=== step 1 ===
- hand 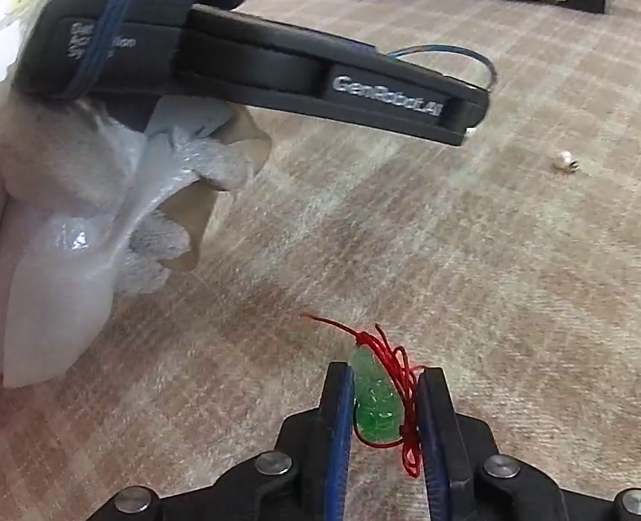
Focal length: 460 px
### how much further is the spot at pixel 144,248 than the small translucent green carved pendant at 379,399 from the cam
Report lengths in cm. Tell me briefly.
3.4 centimeters farther.

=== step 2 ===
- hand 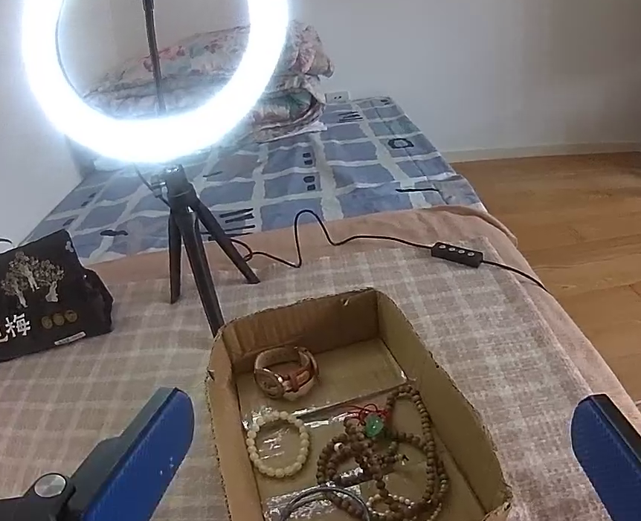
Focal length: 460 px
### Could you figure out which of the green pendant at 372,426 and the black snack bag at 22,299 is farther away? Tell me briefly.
The farther one is the black snack bag.

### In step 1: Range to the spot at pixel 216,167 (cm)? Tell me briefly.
13.9 centimeters from the camera.

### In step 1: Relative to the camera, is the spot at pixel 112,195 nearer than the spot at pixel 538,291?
Yes.

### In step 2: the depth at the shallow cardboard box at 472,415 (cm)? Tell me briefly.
Roughly 29.5 centimeters.

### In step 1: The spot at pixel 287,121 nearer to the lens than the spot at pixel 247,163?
No.

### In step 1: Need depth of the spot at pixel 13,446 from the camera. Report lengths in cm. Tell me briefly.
Depth: 16.7 centimeters.

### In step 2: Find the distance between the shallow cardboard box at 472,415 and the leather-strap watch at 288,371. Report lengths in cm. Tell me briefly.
roughly 19.5 centimeters

